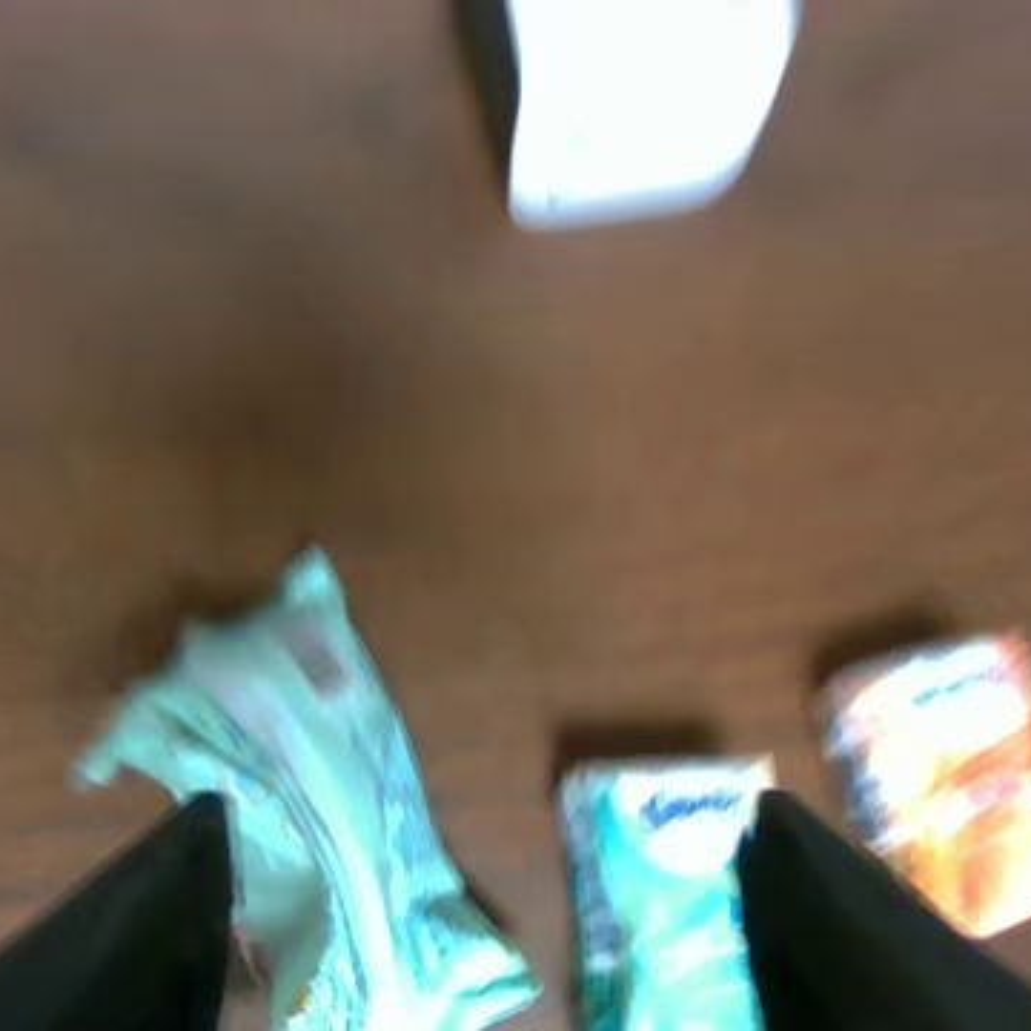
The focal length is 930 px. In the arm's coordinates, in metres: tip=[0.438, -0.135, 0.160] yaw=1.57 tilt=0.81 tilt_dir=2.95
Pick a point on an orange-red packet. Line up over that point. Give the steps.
Orange-red packet: pixel (969, 811)
Where the gripper would land: (368, 840)
Offset right in the image ≈ 0.164 m
Offset up in the image ≈ 0.008 m
Image right, in the arm's axes = (cos(yaw), sin(yaw)) = (cos(1.57), sin(1.57)) = (0.001, 1.000)
Image up, in the arm's axes = (-sin(yaw), cos(yaw)) = (-1.000, 0.001)
Move = offset right · image right + offset up · image up = 0.164 · (0.001, 1.000) + 0.008 · (-1.000, 0.001) = (-0.008, 0.164) m
Target = tip + move = (0.438, -0.135) + (-0.008, 0.164) = (0.430, 0.029) m
Length of the move = √((-0.008)² + 0.164²) = 0.164 m
Lined up before moving (within 0.02 m)? 0.164 ≥ 0.02, so no
